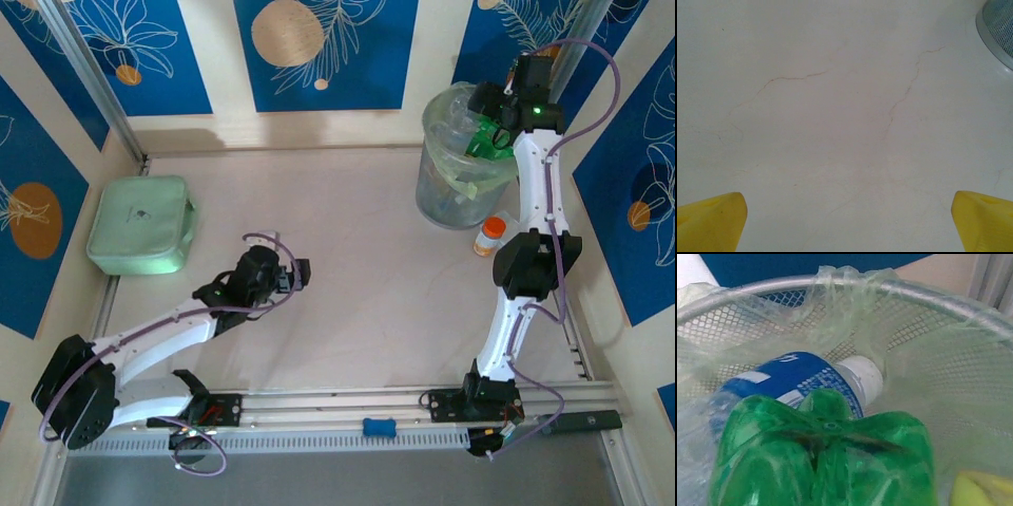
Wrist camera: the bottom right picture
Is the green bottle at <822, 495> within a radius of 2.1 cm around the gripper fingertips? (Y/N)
Y
